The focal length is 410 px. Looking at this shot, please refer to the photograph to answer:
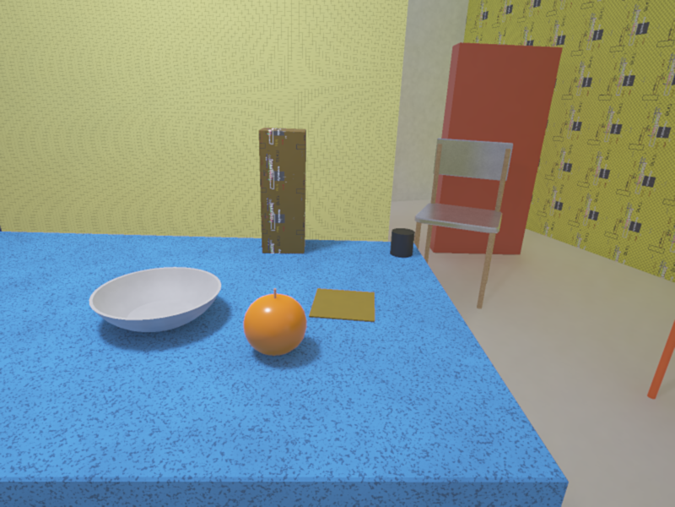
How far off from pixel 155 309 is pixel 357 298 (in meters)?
0.25

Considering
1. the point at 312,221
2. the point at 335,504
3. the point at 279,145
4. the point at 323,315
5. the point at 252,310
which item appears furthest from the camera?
the point at 312,221

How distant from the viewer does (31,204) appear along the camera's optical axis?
1.09 metres

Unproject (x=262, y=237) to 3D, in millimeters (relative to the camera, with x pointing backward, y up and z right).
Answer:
(-688, 26, -126)

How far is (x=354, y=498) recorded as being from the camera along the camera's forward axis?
29.0 centimetres

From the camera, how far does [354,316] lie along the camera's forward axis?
498mm

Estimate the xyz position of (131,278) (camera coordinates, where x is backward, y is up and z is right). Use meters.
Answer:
(-0.509, -0.031, -0.258)

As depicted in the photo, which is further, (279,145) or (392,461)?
(279,145)

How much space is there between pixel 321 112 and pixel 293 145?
1.437 ft

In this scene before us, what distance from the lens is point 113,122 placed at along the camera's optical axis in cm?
102.5

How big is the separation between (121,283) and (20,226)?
34.01 inches

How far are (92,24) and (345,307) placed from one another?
94.2cm

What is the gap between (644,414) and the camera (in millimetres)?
1482

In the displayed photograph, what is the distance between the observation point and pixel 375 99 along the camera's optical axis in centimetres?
102.6

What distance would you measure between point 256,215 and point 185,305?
0.64 metres

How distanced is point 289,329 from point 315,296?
15.5cm

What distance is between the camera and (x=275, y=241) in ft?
2.27

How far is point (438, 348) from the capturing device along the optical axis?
0.44 m

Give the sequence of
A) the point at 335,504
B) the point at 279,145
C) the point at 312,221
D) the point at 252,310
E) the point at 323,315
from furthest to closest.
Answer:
the point at 312,221 > the point at 279,145 > the point at 323,315 > the point at 252,310 > the point at 335,504

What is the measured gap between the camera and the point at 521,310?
2219 millimetres

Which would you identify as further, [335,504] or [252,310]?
[252,310]

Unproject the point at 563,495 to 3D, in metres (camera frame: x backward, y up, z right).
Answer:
(-0.296, -0.176, 0.164)

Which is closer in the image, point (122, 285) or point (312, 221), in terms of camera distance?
point (122, 285)
